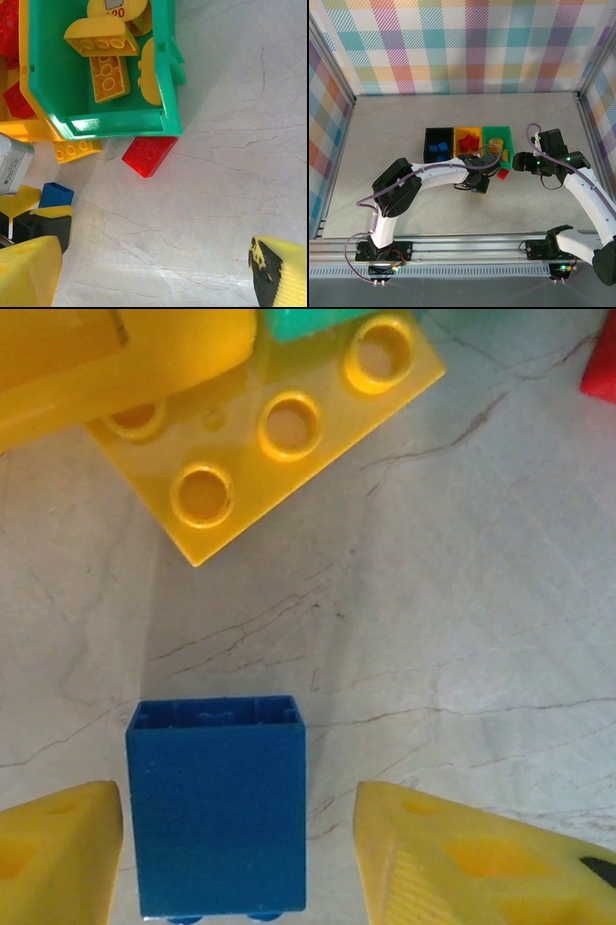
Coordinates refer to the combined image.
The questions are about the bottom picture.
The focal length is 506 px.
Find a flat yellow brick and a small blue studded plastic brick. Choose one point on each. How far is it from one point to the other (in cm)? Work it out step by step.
Flat yellow brick: at (267, 438), depth ~ 7.0 cm
Small blue studded plastic brick: at (215, 784), depth ~ 8.9 cm
Offset in the image plane ~ 5.5 cm
Depth offset = 8.9 - 7.0 = 1.9 cm
Distance = sqrt(offset in the image plane**2 + depth offset**2) = sqrt(5.5**2 + 1.9**2) = 5.8 cm
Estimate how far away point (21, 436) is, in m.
0.06
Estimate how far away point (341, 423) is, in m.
0.07
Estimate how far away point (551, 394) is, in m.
0.09
